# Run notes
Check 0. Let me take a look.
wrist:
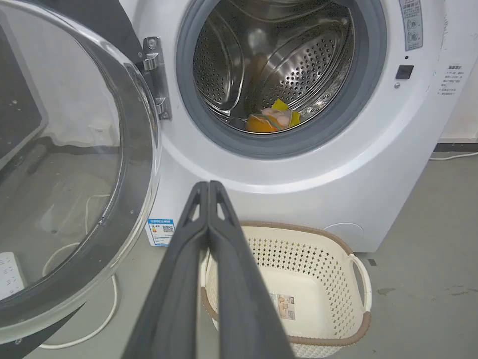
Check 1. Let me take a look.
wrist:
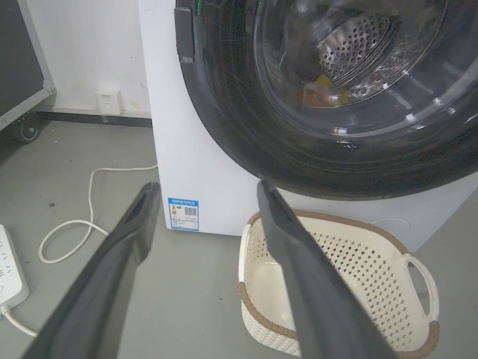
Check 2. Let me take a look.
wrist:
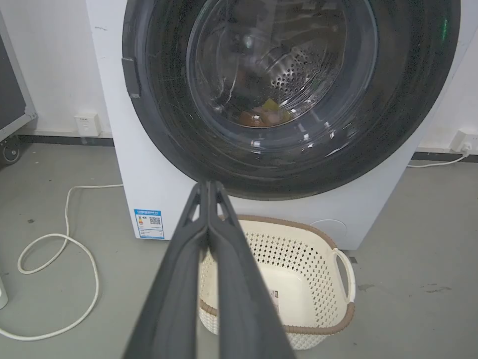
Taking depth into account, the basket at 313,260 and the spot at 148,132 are 468 mm apart.
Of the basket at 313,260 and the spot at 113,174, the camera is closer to the basket at 313,260.
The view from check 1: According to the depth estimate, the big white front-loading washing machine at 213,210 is 544 mm from the camera.
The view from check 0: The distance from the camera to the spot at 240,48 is 719 mm.
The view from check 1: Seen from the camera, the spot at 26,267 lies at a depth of 511 mm.
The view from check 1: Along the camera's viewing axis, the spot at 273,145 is 394 mm out.
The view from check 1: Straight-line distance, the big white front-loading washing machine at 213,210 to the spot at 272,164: 196 mm.
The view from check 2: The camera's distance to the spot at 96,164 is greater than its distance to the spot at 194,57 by 556 mm.
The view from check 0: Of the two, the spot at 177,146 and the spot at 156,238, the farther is the spot at 156,238.
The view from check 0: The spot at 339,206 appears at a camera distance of 568 mm.
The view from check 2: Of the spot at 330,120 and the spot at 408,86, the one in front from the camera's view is the spot at 408,86.
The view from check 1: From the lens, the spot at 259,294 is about 528 mm away.
